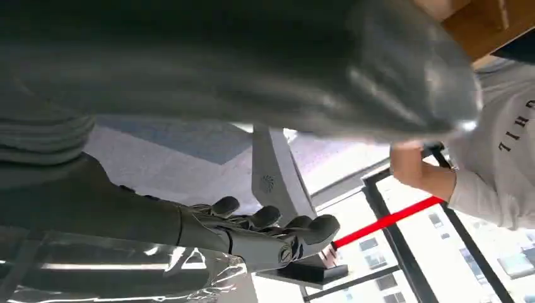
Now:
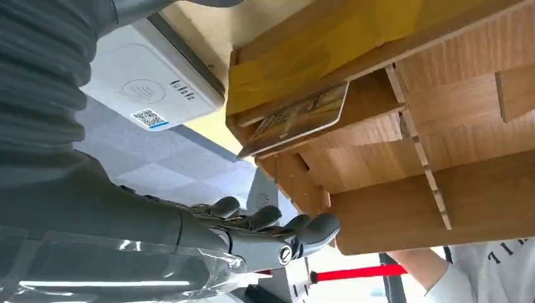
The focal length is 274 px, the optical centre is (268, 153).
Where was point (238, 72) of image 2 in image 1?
out of view
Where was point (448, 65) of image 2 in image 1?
out of view
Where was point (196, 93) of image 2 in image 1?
out of view
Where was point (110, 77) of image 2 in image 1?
out of view
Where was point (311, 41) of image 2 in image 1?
out of view
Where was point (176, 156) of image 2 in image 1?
[165, 172]
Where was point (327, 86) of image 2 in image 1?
out of view
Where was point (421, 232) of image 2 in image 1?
[488, 43]
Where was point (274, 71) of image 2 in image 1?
out of view
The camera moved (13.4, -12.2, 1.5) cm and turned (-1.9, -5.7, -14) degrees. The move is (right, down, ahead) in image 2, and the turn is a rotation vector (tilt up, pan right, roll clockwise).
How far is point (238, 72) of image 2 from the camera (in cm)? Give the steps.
Same point in image 1: out of view, so can't triangulate
Estimated depth ≈ 19.4 cm
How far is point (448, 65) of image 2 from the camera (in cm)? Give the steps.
Same point in image 1: out of view, so can't triangulate
Estimated depth ≈ 15.0 cm
